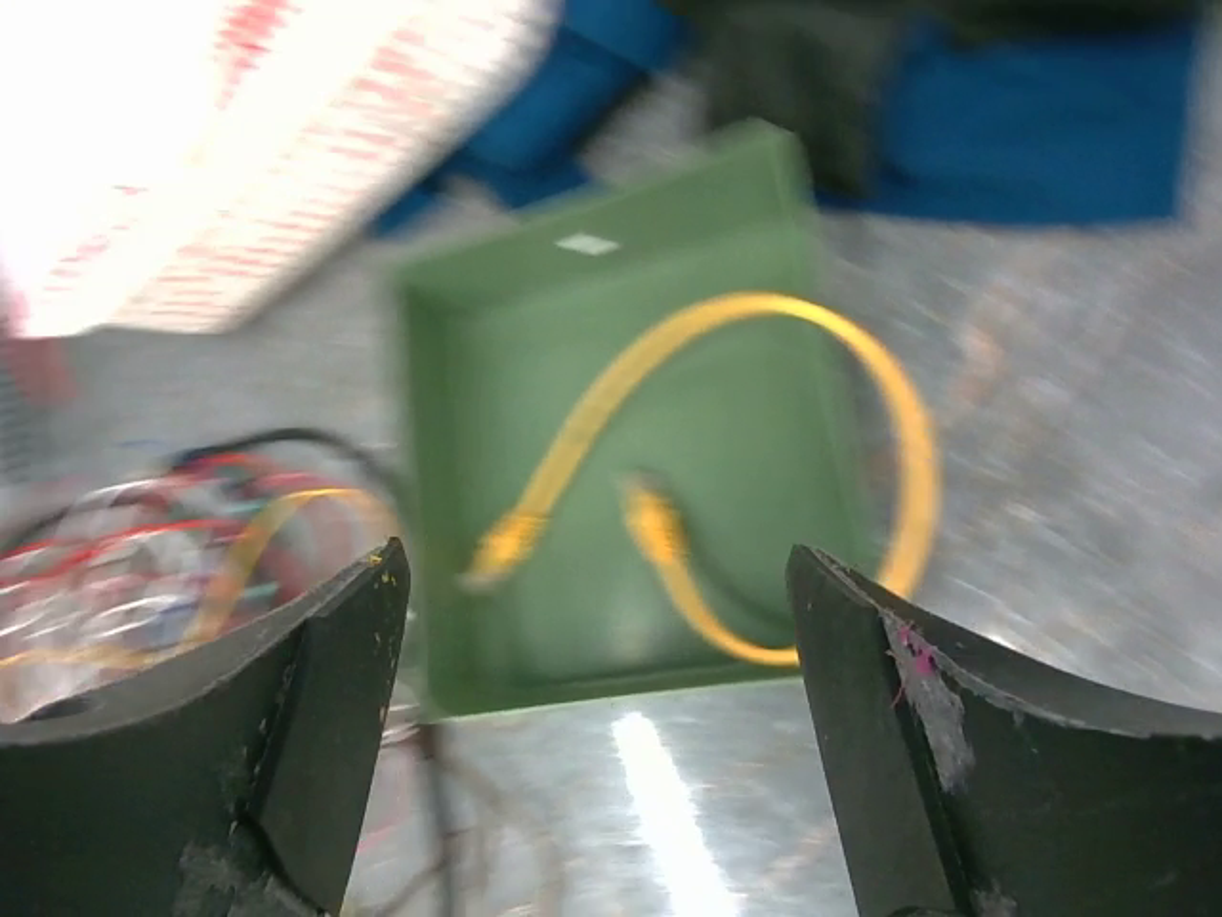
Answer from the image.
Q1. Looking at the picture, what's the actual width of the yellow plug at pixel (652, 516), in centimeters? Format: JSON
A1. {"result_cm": 2.1}

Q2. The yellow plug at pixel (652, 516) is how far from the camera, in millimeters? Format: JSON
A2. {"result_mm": 317}

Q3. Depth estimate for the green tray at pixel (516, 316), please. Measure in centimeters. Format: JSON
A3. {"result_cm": 37.7}

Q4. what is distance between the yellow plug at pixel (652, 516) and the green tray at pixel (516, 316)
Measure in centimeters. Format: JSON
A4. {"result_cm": 13.1}

